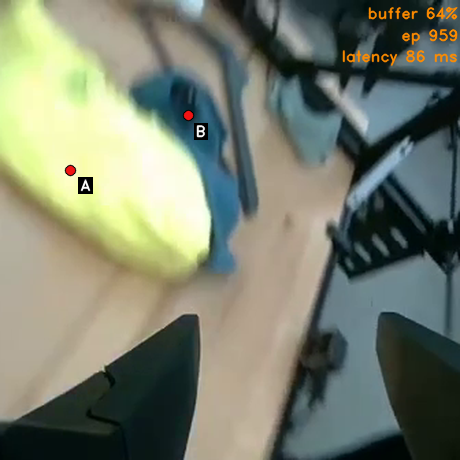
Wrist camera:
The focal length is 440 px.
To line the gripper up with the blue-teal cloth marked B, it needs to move 8 centimetres to the left.
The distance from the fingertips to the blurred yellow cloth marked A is 32 centimetres.
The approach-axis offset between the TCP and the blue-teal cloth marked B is 43 centimetres.
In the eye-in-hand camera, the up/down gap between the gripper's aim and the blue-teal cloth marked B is 3 centimetres up.
